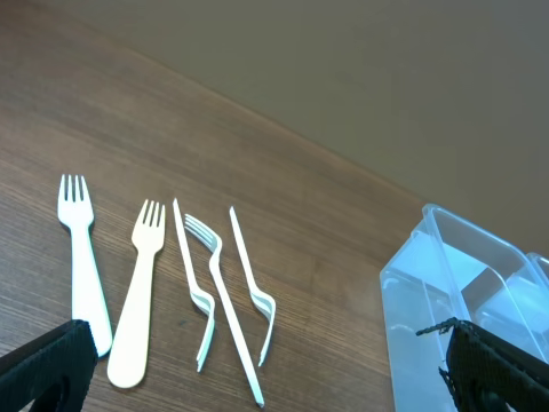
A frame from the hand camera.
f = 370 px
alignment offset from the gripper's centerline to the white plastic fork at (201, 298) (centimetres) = 5.5 left, 11.8 down
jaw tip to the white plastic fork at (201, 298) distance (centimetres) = 20.4
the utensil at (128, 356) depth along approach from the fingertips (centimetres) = 9.7
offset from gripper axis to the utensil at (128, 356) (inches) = 3.6 left, 4.5 down
